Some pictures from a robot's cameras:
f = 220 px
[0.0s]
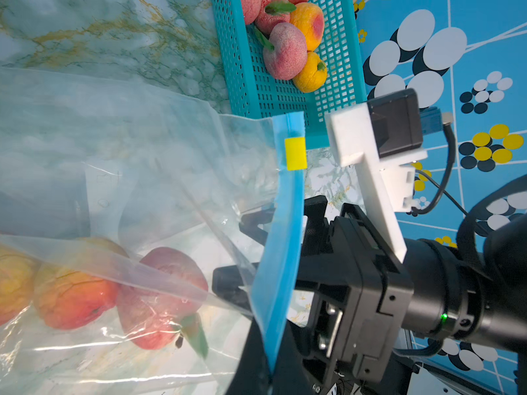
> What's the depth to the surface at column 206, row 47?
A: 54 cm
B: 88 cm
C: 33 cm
C
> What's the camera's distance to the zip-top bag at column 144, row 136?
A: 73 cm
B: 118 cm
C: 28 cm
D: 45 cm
C
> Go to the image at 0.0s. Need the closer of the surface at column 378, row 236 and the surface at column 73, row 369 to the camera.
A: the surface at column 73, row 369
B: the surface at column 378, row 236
B
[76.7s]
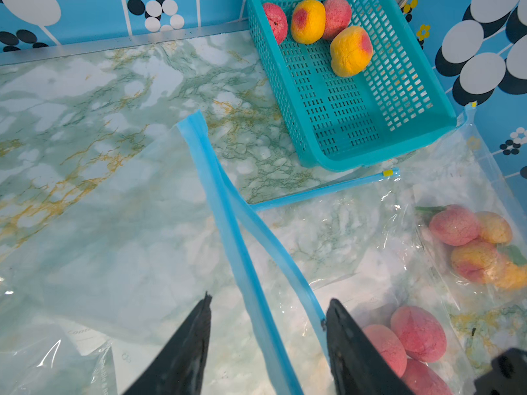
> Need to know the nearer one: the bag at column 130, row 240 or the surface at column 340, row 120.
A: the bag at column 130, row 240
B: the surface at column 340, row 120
A
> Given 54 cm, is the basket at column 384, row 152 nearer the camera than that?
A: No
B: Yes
B
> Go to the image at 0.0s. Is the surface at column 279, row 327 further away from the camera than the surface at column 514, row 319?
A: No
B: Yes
A
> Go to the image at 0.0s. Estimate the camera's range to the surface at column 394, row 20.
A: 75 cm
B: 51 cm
B
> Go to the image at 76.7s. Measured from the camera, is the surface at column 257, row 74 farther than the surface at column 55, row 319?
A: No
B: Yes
B
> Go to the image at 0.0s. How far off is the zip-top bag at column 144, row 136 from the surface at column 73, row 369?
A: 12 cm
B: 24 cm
B
